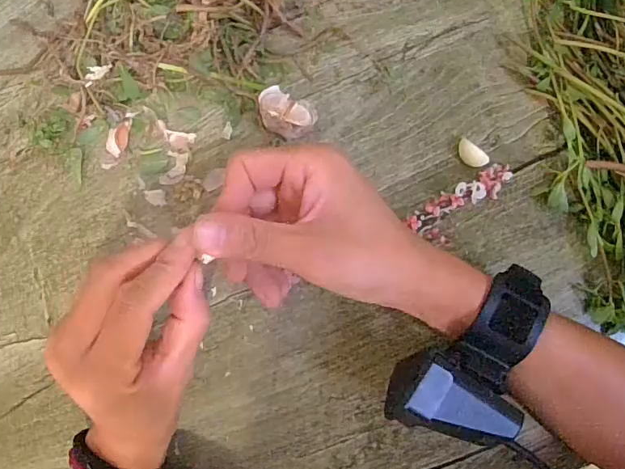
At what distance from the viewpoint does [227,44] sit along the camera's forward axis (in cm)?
31.7

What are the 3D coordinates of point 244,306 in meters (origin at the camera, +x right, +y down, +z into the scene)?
(-0.041, 0.044, 0.301)

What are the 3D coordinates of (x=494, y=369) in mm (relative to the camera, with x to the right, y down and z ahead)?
(96, 70, 242)

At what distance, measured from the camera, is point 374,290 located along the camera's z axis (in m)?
0.240

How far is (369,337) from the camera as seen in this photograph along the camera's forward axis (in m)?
0.293

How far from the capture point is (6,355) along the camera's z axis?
0.305m

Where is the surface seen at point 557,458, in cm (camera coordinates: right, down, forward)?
(15.9, 14.0, 26.5)

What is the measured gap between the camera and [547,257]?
28.8 centimetres

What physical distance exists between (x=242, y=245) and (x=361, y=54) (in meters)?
0.166

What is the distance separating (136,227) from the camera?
1.023 feet

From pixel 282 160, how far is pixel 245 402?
0.490 ft

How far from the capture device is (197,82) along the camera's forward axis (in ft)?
1.039

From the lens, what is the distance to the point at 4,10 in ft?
1.147

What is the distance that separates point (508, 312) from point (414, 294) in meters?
0.050

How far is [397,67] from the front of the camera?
0.312 meters
